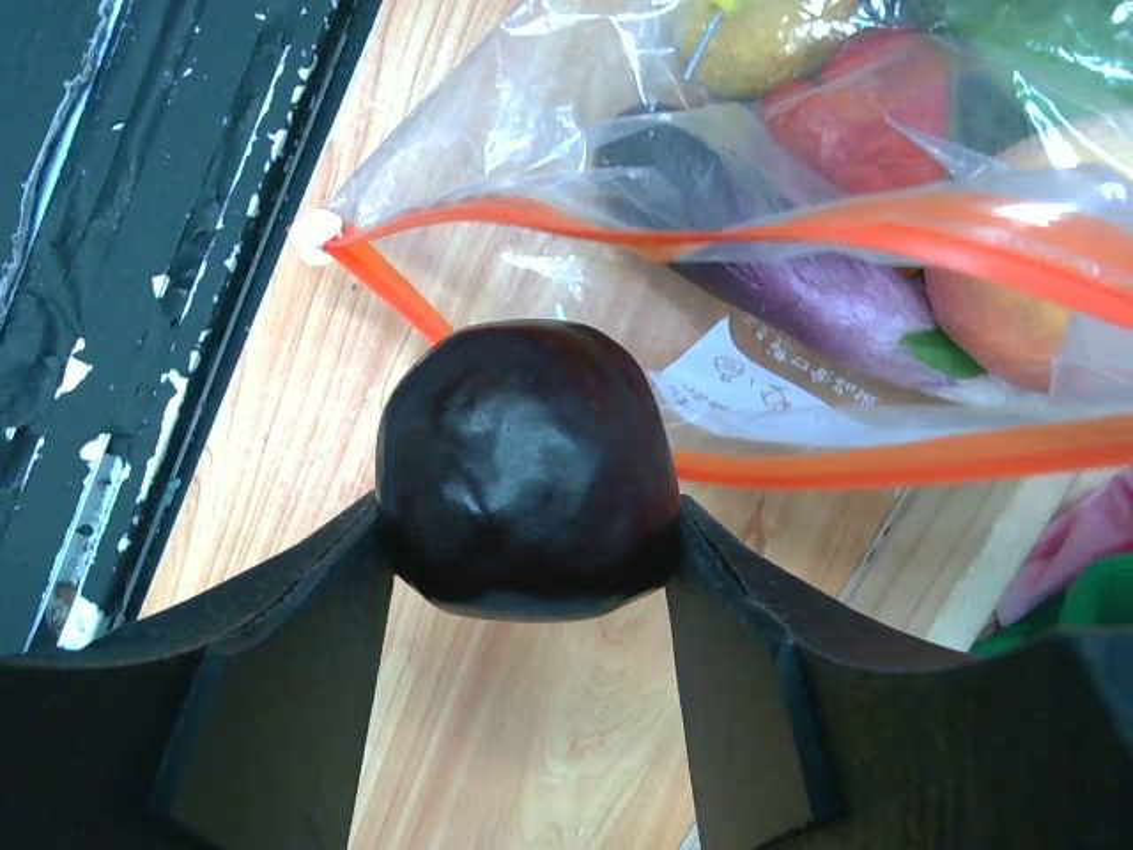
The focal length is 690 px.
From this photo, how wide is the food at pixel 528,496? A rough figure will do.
2 inches
